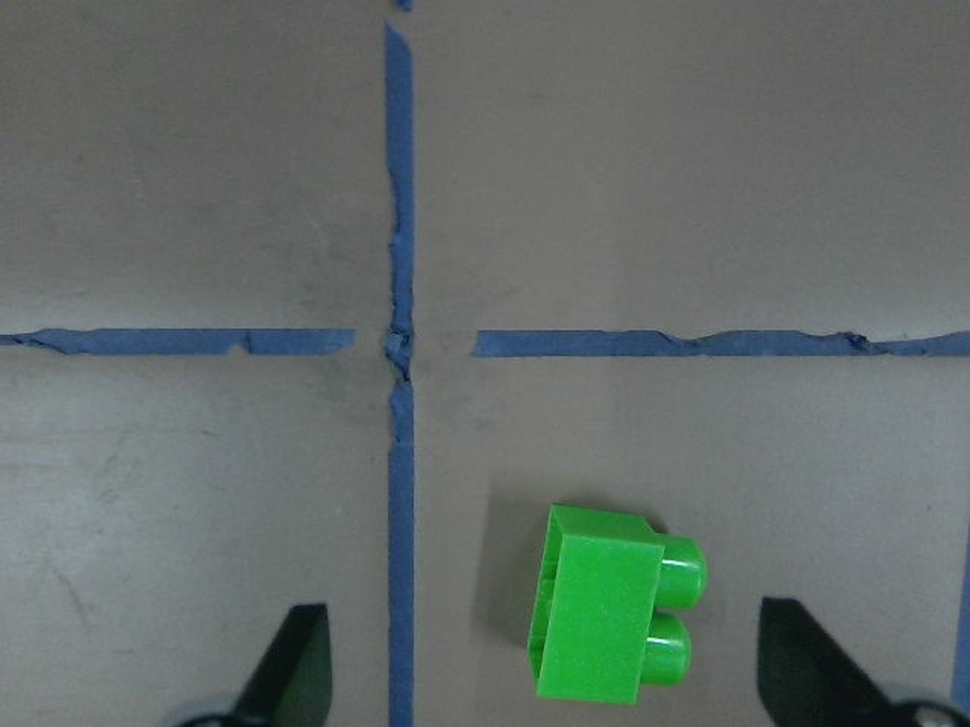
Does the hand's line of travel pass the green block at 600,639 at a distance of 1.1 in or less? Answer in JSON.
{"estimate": false}
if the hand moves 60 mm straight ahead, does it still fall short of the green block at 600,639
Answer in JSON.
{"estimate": true}
